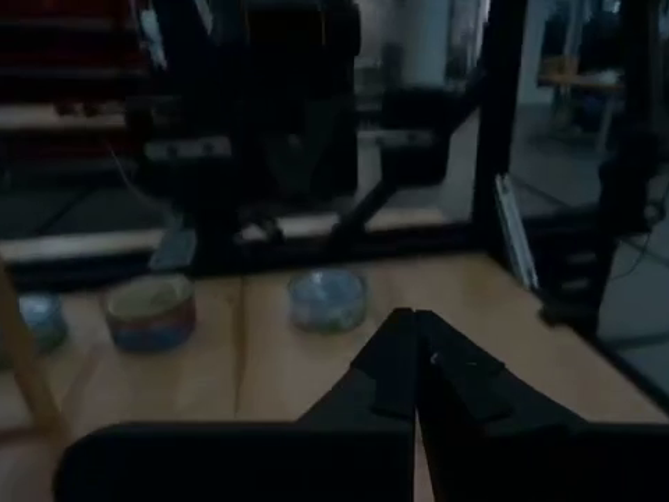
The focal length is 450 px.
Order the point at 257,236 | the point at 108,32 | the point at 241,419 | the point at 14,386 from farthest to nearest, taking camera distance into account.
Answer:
the point at 108,32 > the point at 257,236 > the point at 14,386 > the point at 241,419

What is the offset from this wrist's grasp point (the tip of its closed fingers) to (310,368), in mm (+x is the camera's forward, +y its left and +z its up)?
(302, 42, -86)

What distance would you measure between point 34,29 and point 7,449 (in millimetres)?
3600

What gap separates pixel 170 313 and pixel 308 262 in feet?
0.666

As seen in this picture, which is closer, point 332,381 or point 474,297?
point 332,381

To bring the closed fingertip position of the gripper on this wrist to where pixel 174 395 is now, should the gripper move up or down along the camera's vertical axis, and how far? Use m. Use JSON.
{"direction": "down", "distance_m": 0.100}

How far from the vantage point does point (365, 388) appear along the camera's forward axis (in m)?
0.067

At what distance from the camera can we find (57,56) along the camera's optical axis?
317.0 cm

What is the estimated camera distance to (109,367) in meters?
0.428

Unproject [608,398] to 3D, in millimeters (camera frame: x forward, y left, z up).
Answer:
(352, -228, -123)

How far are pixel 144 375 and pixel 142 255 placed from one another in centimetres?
23.9

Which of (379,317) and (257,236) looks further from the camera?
(257,236)

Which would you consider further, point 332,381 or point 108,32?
point 108,32

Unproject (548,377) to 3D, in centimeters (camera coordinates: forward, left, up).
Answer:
(38.0, -18.9, -11.2)

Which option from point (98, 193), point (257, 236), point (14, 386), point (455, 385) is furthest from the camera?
point (98, 193)

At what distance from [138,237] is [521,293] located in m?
0.536

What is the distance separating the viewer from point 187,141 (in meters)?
0.279

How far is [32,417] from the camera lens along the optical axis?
1.157ft

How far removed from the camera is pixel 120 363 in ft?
1.414

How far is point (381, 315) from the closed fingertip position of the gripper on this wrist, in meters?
0.382

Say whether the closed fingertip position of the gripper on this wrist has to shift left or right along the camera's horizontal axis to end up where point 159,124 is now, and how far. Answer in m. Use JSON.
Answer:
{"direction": "left", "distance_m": 0.123}

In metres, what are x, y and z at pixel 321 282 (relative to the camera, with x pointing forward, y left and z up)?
(0.486, 0.013, -0.034)

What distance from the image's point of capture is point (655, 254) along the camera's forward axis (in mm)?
2481

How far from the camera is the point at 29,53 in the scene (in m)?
3.158

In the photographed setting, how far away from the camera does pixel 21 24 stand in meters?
3.093

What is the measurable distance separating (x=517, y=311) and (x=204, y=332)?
1.098 ft

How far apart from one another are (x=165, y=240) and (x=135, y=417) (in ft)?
1.038
